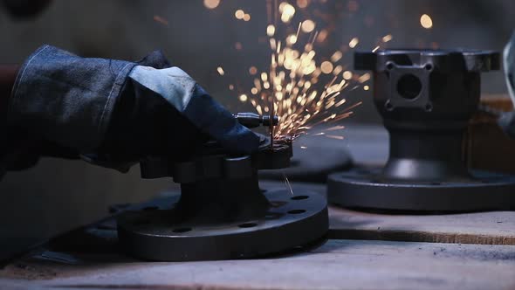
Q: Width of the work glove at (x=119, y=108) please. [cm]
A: Roughly 12.5 centimetres
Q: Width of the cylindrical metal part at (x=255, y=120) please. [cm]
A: Roughly 1.6 centimetres
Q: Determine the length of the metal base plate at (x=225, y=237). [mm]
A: Roughly 245 millimetres
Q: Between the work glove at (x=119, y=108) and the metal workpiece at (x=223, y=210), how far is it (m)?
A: Roughly 0.179 metres
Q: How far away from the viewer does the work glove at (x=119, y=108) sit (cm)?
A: Roughly 146.3 centimetres
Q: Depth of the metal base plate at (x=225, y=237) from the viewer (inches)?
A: Roughly 56.8 inches
